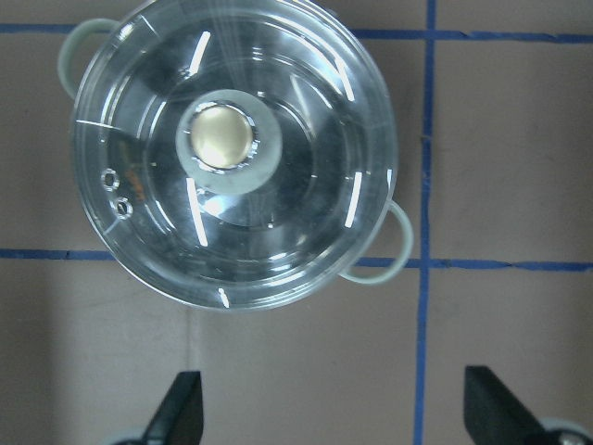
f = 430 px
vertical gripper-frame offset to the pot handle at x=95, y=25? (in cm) up: 21.6
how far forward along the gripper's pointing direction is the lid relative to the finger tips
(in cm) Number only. 11.1
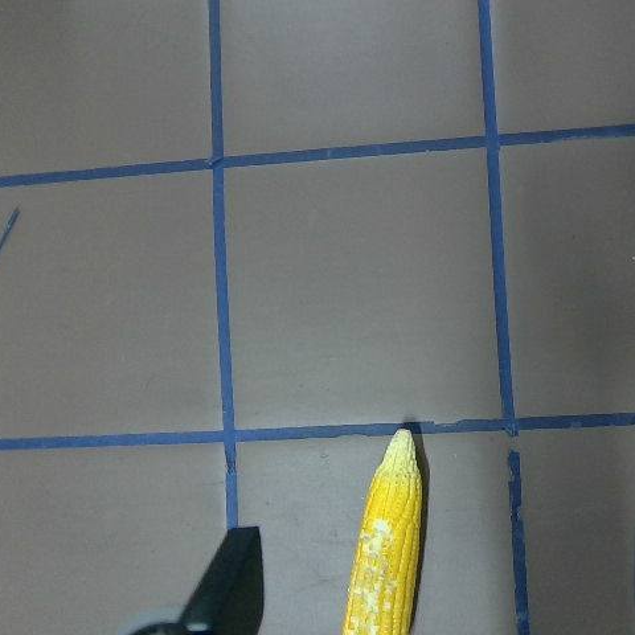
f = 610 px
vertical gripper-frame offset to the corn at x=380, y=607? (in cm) down: 19.4
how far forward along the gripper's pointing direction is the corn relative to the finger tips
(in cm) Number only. 28.9
